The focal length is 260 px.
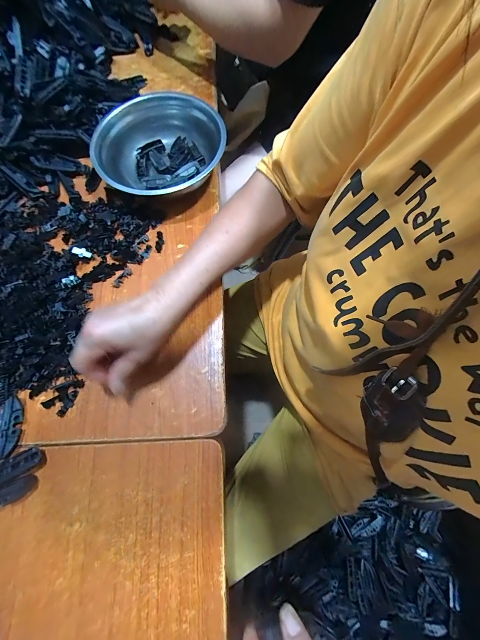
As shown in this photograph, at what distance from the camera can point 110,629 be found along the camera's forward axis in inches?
10.99

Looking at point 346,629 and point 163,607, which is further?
point 346,629

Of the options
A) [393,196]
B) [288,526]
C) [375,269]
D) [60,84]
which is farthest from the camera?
[60,84]

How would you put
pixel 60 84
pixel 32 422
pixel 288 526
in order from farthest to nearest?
pixel 60 84, pixel 288 526, pixel 32 422

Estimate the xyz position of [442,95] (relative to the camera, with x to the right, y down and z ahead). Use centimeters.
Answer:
(12.0, -13.3, 15.5)

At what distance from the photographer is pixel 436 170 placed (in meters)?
0.17

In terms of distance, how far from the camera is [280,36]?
41.2 cm

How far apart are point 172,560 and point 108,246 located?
417 millimetres

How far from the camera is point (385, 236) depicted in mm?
217

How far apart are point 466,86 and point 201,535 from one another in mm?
437

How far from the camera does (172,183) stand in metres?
0.43

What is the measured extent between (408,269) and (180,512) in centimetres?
34.4

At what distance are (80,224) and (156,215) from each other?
0.12 metres

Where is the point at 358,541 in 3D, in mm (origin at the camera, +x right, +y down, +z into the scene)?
(281, 526, 622)

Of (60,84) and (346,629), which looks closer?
(60,84)

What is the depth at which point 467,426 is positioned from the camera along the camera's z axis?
6.58 inches

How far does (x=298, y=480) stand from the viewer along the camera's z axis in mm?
395

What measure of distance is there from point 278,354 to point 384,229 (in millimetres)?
261

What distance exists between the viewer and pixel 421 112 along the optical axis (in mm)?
166

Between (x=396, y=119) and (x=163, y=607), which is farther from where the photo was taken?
(x=163, y=607)

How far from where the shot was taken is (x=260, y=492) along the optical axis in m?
0.40

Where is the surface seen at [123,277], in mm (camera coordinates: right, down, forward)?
(-176, -65, 397)

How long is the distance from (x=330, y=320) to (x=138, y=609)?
36.6cm
